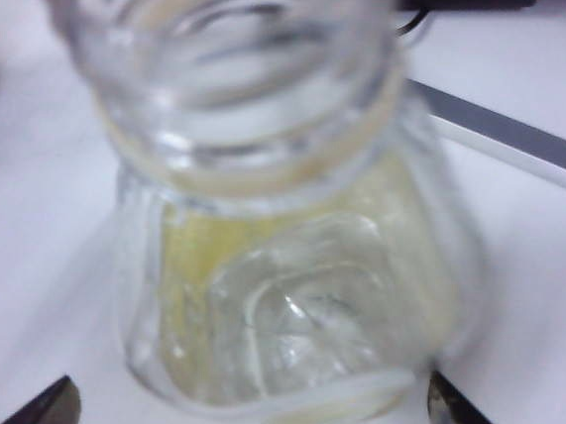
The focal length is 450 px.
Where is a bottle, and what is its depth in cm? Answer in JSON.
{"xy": [273, 225], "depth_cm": 20.7}
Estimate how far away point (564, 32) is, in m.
0.252
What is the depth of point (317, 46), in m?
0.254
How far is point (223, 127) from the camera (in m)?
0.234
